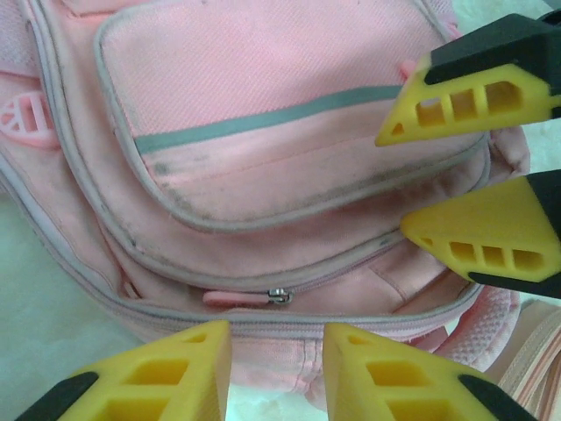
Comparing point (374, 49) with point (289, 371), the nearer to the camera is point (289, 371).
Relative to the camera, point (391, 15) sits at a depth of 9.3 inches.
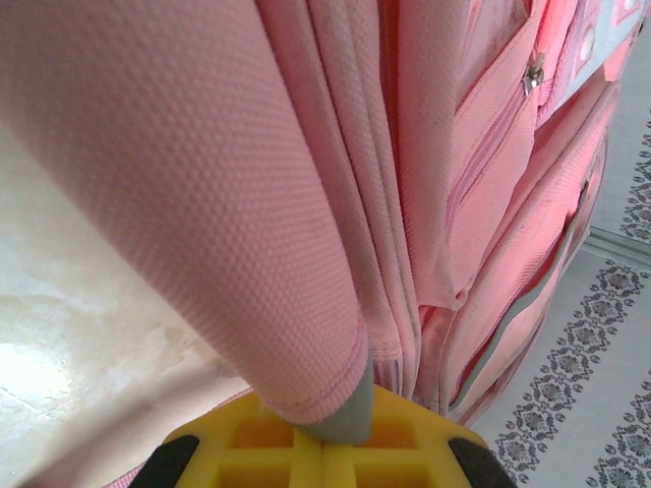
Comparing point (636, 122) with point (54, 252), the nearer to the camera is point (54, 252).
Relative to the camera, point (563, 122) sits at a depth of 8.7 inches.
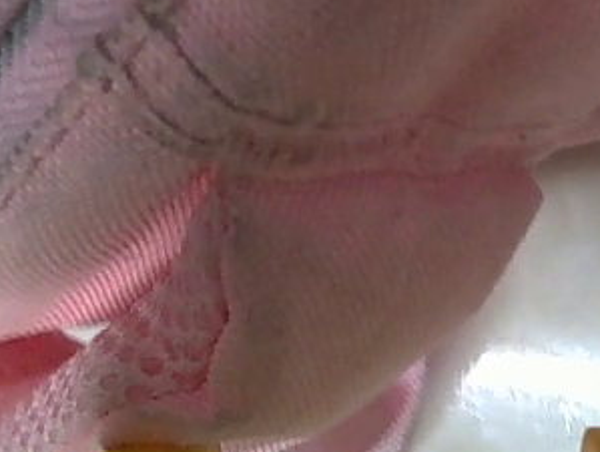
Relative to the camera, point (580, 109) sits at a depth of 3.3 inches.
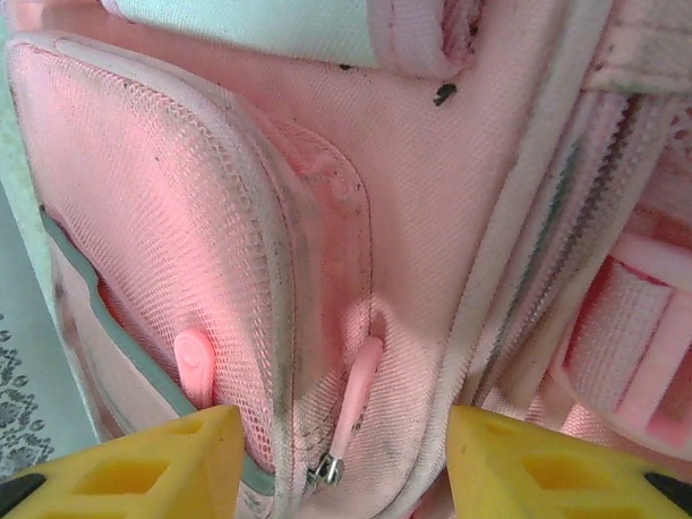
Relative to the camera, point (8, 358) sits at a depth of 20.9 inches.
